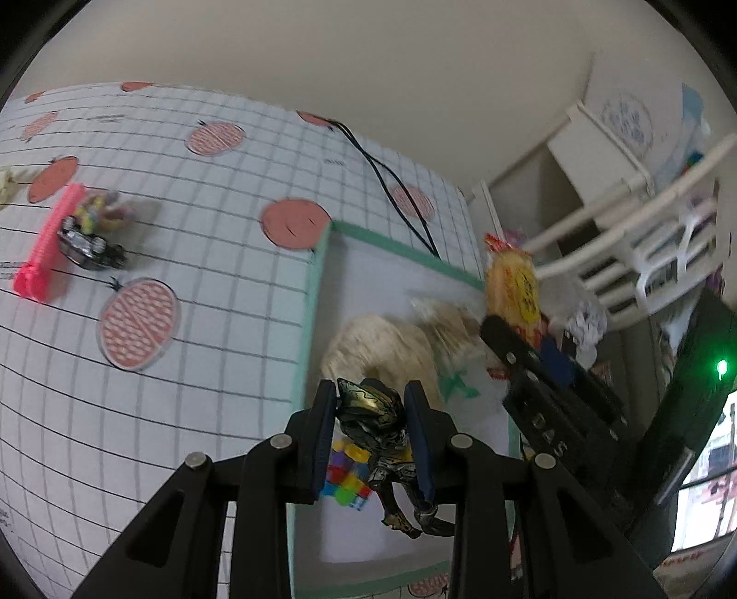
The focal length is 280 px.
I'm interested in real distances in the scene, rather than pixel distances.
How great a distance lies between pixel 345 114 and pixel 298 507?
489mm

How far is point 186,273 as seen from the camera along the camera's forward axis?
0.590 feet

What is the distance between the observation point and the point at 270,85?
10.55 inches

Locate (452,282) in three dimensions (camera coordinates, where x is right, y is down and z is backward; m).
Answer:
(0.094, -0.037, -0.299)

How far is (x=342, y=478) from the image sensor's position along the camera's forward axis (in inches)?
6.20

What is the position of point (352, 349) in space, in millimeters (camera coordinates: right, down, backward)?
(-11, 24, -202)

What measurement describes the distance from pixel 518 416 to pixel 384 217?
262 mm

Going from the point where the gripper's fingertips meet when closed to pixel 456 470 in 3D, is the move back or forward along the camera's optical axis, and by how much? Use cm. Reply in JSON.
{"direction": "back", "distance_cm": 6.1}

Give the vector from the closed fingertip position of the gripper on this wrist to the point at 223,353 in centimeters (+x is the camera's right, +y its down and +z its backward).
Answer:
(-9.9, -0.9, -4.6)

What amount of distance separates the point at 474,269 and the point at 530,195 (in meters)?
0.346

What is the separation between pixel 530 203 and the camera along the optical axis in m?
0.544

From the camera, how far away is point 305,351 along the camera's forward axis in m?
0.180

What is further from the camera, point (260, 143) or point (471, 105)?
point (471, 105)

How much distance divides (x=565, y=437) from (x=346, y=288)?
19.8cm

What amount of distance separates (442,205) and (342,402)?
358 mm

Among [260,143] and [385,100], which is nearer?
[260,143]

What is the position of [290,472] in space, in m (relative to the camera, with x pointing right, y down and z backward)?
(-0.022, 0.044, -0.069)

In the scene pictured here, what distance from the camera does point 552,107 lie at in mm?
305

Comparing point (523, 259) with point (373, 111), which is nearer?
point (523, 259)

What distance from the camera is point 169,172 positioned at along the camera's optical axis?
7.60 inches

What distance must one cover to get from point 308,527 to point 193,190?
0.289 m

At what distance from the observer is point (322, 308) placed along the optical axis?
22.3 cm

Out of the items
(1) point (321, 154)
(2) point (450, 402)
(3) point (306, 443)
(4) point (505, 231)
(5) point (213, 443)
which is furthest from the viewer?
(4) point (505, 231)

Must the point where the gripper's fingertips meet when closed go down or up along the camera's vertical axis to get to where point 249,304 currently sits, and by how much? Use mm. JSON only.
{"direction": "up", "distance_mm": 44}

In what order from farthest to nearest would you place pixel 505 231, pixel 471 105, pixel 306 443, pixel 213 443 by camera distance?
pixel 505 231 → pixel 471 105 → pixel 213 443 → pixel 306 443

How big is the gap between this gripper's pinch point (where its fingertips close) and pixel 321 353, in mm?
84

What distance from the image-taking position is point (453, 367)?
218mm
